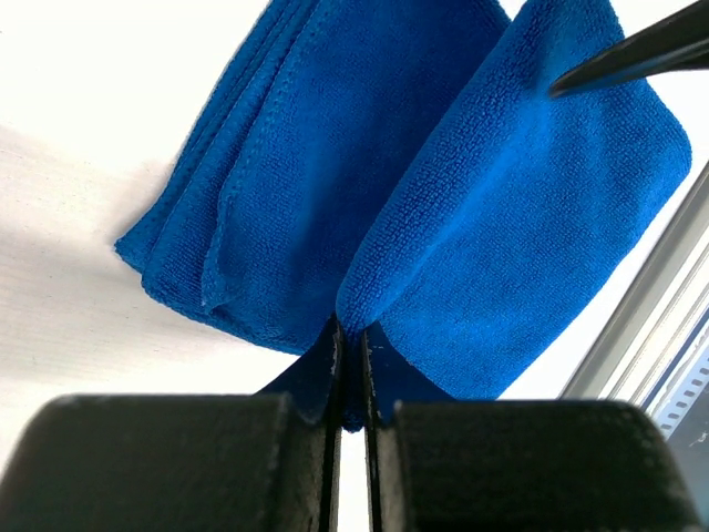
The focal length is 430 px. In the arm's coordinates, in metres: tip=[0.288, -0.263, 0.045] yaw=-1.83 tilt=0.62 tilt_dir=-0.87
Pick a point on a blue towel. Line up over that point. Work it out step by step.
Blue towel: pixel (382, 169)
Going straight down, the gripper lands at: (337, 301)
Offset right in the picture ≈ 0.022 m
Offset up in the picture ≈ 0.047 m
Picture right, in the arm's axes = (cos(yaw), sin(yaw)) = (cos(-1.83), sin(-1.83)) = (-0.256, -0.967)
Picture up, in the arm's axes = (-sin(yaw), cos(yaw)) = (0.967, -0.256)
Move = offset right × picture right + offset up × picture up = 0.022 × (-0.256, -0.967) + 0.047 × (0.967, -0.256) = (0.040, -0.033) m
Goal = tip + move = (0.288, -0.263) + (0.040, -0.033) = (0.328, -0.296) m
Length of the move = √(0.040² + (-0.033)²) = 0.052 m
Lined up already (within 0.02 m)? 0.052 ≥ 0.02, so no
